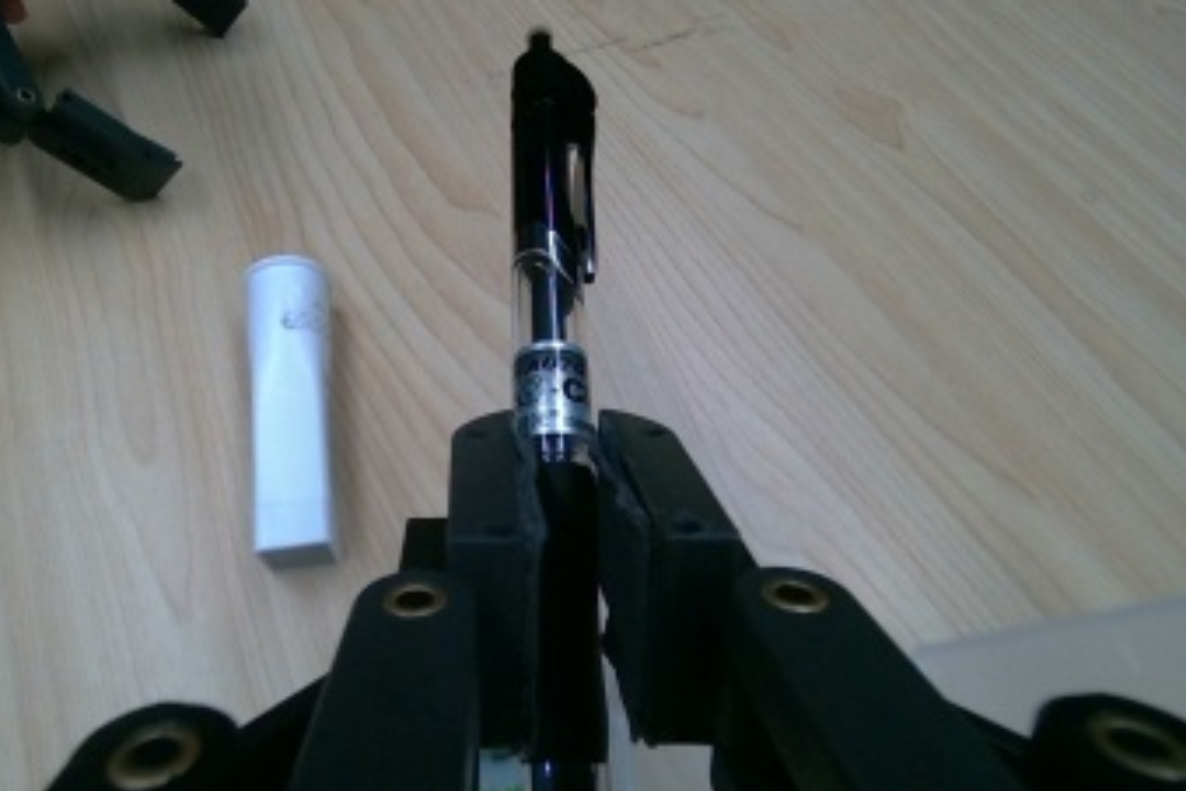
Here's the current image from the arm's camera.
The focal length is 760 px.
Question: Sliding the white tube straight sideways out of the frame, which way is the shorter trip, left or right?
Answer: left

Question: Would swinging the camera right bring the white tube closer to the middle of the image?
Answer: no

